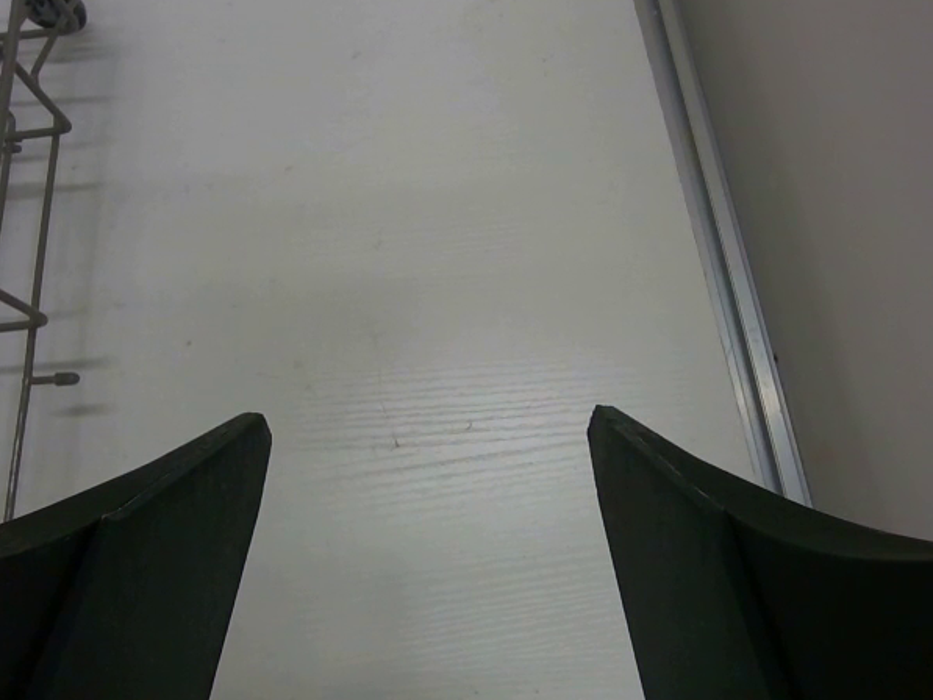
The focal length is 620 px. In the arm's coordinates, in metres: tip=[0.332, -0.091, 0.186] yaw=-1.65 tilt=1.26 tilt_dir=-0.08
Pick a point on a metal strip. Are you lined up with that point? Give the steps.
Metal strip: pixel (771, 441)
Spot straight below the gripper: (440, 509)
Error right in the image ~ 0.177 m
Error up in the image ~ 0.034 m
Image right, in the arm's axes = (cos(yaw), sin(yaw)) = (cos(-1.65), sin(-1.65)) = (-0.079, -0.997)
Image up, in the arm's axes = (-sin(yaw), cos(yaw)) = (0.997, -0.079)
Move = error right * image right + error up * image up = 0.177 * (-0.079, -0.997) + 0.034 * (0.997, -0.079) = (0.020, -0.179) m
Goal = tip + move = (0.332, -0.091) + (0.020, -0.179) = (0.352, -0.270) m
Length of the move = sqrt(0.020**2 + (-0.179)**2) = 0.180 m
Lined up (within 0.02 m)? 0.180 >= 0.02, so no
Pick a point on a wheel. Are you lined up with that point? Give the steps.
Wheel: pixel (42, 10)
Spot straight below the gripper: (440, 509)
Error right in the image ~ -0.238 m
Error up in the image ~ 0.288 m
Image right, in the arm's axes = (cos(yaw), sin(yaw)) = (cos(-1.65), sin(-1.65)) = (-0.079, -0.997)
Image up, in the arm's axes = (-sin(yaw), cos(yaw)) = (0.997, -0.079)
Move = error right * image right + error up * image up = -0.238 * (-0.079, -0.997) + 0.288 * (0.997, -0.079) = (0.306, 0.215) m
Goal = tip + move = (0.332, -0.091) + (0.306, 0.215) = (0.638, 0.124) m
Length of the move = sqrt(0.306**2 + 0.215**2) = 0.374 m
Lined up (within 0.02 m)? 0.374 >= 0.02, so no
